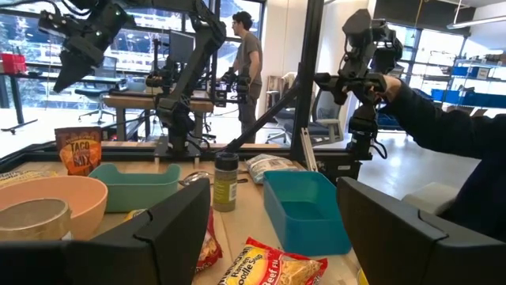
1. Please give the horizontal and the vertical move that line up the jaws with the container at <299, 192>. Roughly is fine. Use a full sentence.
The lateral and vertical move bringing the gripper in line with the container at <299, 192> is 8 centimeters to the right and 22 centimeters down.
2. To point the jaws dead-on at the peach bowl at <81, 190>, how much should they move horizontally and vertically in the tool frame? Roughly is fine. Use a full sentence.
Relative to where the gripper currently aims, the peach bowl at <81, 190> lies 28 centimeters to the left and 15 centimeters down.
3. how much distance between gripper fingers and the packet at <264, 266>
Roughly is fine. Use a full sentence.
The distance from the fingertips to the packet at <264, 266> is 22 centimeters.
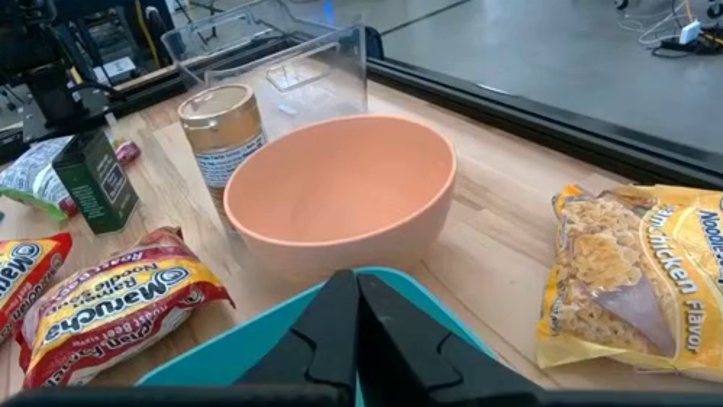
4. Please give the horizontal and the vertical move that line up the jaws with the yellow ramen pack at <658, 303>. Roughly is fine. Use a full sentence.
The lateral and vertical move bringing the gripper in line with the yellow ramen pack at <658, 303> is 15 centimeters to the right and 6 centimeters down.
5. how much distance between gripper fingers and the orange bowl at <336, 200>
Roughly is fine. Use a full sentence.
The distance from the fingertips to the orange bowl at <336, 200> is 26 centimeters.
